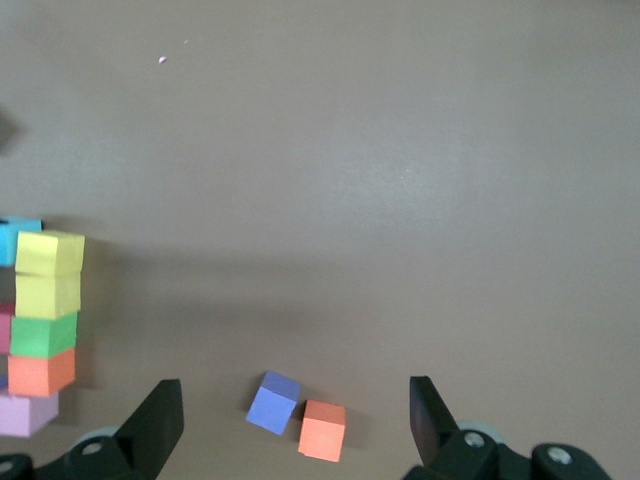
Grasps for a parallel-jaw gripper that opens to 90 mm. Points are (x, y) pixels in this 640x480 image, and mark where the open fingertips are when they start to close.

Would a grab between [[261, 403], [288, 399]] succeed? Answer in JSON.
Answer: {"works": false, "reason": "too_narrow"}

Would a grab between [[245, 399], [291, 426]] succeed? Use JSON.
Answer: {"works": true}

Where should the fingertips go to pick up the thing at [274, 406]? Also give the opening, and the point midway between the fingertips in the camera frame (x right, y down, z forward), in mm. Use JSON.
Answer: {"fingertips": [[251, 390], [297, 410]], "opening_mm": 78, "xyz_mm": [-75, 248, 600]}

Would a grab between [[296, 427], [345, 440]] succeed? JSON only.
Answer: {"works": true}

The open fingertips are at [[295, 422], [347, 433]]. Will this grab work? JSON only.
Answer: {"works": true}

